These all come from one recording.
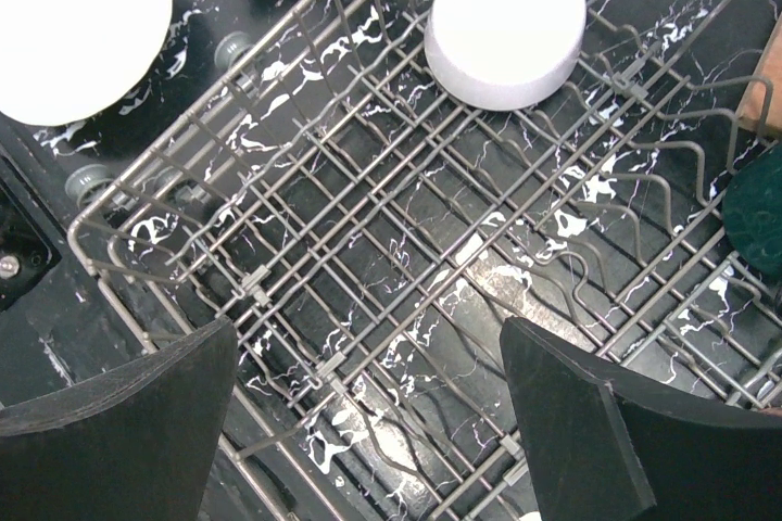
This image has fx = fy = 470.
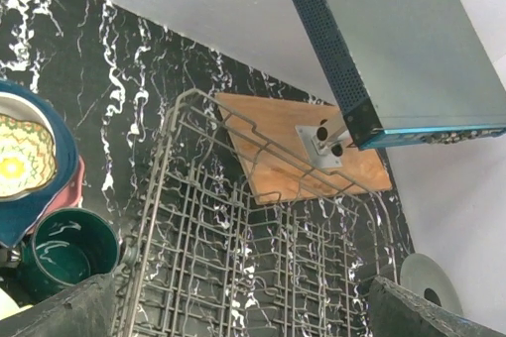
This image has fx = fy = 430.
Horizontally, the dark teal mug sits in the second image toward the left.
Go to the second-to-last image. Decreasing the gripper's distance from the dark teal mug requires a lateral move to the right.
